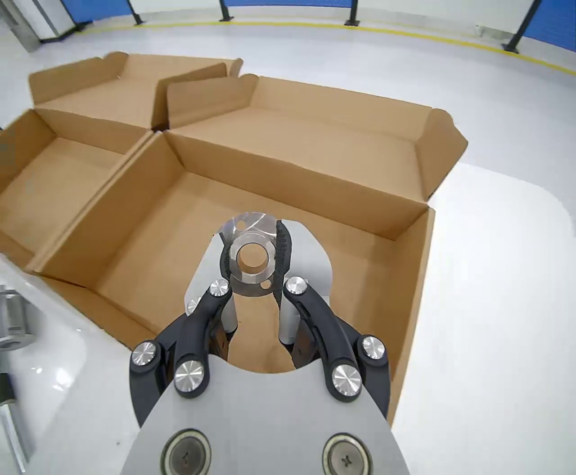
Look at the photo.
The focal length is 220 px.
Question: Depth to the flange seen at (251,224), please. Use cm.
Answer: 12.1 cm

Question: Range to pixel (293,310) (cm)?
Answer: 8.5 cm

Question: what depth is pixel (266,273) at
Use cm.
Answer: 11.8 cm

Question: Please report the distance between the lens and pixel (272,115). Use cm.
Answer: 36.1 cm

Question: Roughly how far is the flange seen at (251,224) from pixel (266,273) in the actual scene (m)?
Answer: 0.028 m

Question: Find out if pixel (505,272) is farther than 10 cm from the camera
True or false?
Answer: true

